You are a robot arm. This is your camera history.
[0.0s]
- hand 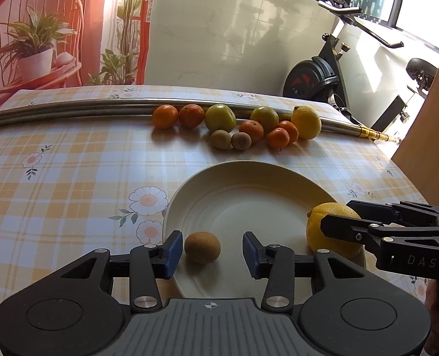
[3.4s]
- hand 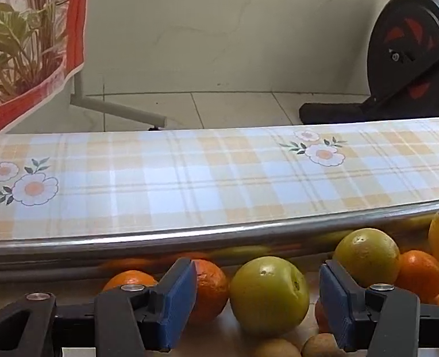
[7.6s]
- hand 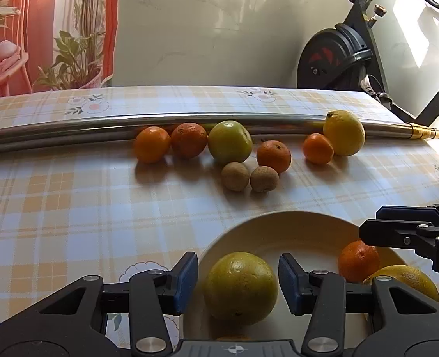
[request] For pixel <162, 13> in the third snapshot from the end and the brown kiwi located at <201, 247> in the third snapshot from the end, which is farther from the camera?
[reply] pixel <162, 13> in the third snapshot from the end
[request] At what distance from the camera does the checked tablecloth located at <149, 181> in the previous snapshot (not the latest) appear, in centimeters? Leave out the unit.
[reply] 35.2
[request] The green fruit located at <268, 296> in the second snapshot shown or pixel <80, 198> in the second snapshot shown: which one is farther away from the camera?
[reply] pixel <80, 198> in the second snapshot shown
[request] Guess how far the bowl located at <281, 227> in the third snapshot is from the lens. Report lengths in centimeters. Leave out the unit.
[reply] 22.9
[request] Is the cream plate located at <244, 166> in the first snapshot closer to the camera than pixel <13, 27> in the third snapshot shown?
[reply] Yes.
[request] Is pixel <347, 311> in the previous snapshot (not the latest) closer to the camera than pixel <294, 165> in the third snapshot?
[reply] Yes.
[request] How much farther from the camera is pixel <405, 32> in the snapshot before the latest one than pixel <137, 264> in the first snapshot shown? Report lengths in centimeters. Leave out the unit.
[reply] 109.6
